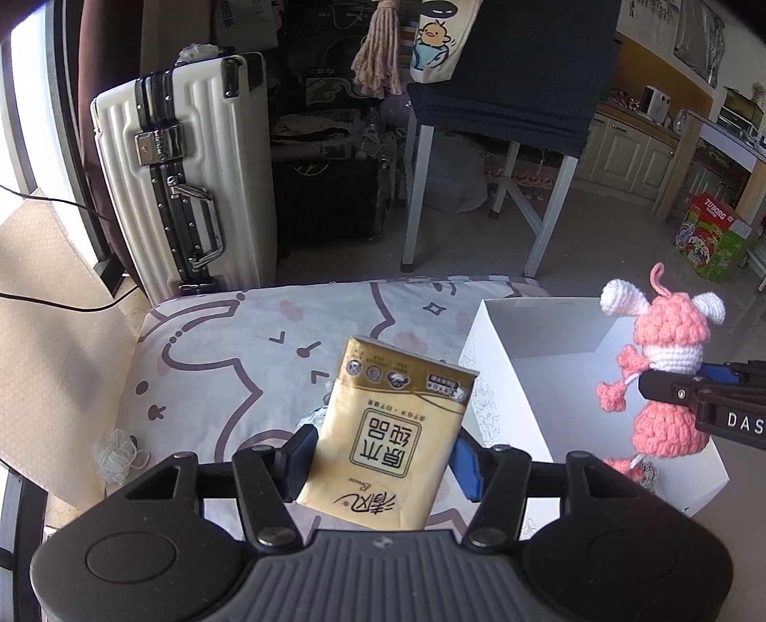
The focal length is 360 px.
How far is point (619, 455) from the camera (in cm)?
40.3
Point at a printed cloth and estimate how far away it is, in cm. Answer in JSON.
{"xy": [230, 363], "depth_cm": 45.9}
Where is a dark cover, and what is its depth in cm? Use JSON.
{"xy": [507, 96], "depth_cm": 53.3}
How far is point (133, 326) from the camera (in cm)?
57.3
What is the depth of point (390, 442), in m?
0.128
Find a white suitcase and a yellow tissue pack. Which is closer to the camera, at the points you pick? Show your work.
White suitcase: at (191, 176), depth ≈ 41.0 cm
Yellow tissue pack: at (390, 430), depth ≈ 12.8 cm
Depths: 12.8 < 41.0
Closer to the camera: yellow tissue pack
